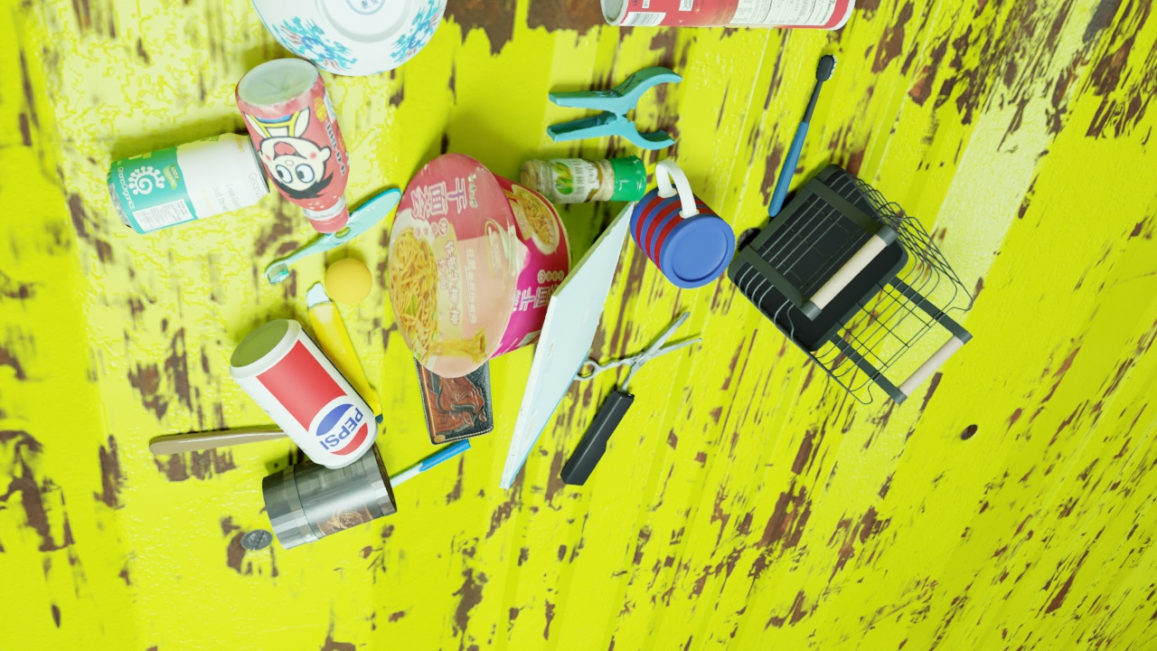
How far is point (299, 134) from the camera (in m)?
0.597
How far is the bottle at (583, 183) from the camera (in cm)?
74.0
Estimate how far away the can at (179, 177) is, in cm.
61.1
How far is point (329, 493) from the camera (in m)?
0.782
